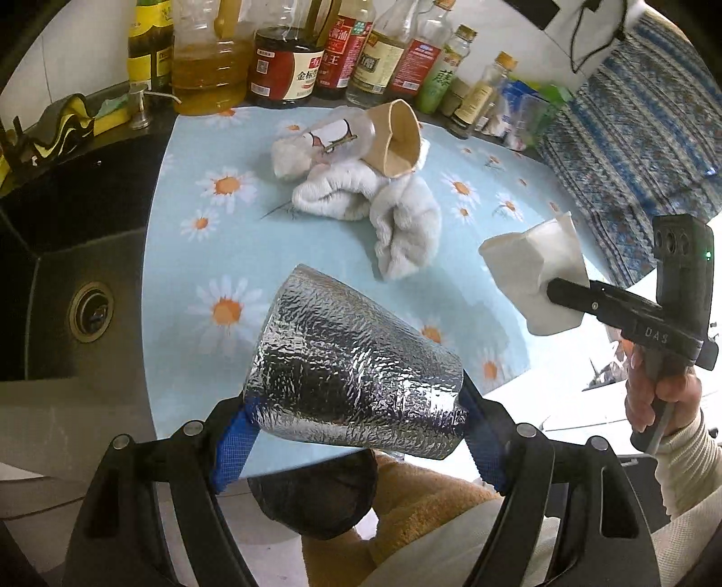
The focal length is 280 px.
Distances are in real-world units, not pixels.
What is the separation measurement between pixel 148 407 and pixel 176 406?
25 mm

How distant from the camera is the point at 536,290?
0.578ft

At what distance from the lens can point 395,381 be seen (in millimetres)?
89

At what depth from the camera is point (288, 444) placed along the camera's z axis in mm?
175

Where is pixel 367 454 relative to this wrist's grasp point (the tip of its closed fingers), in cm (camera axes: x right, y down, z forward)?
(1.0, 27.4, 37.2)

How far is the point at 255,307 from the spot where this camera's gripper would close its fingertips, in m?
0.115

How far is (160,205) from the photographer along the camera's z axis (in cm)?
20.5

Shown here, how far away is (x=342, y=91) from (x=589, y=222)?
0.672 meters

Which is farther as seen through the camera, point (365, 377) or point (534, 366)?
point (534, 366)

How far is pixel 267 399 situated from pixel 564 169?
2.784 ft

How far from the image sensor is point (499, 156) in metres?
0.469

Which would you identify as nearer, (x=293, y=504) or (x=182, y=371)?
(x=182, y=371)

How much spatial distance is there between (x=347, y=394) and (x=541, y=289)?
0.550 feet

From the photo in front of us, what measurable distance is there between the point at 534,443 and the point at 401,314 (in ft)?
0.606

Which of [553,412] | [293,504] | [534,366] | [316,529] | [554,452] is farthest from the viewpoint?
[553,412]

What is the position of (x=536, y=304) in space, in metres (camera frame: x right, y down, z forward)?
(0.132, 0.002, 0.182)

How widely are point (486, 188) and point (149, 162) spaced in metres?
0.501

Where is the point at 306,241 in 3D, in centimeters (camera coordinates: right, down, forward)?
(-5.0, -5.4, 24.2)

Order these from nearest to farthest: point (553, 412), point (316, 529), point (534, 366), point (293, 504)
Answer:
point (534, 366) → point (316, 529) → point (293, 504) → point (553, 412)

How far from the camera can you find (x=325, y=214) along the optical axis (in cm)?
23.9

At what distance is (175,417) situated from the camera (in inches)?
5.99

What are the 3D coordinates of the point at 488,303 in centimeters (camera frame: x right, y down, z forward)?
(13.8, 0.2, 28.6)

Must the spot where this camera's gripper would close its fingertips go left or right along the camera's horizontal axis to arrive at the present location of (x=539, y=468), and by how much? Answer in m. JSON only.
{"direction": "right", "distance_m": 0.047}

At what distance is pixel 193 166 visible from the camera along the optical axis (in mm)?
234

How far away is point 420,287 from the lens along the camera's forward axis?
0.862ft

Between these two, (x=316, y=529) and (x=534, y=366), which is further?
(x=316, y=529)

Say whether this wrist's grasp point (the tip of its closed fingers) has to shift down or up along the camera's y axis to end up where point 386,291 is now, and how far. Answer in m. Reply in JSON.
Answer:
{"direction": "up", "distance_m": 0.044}
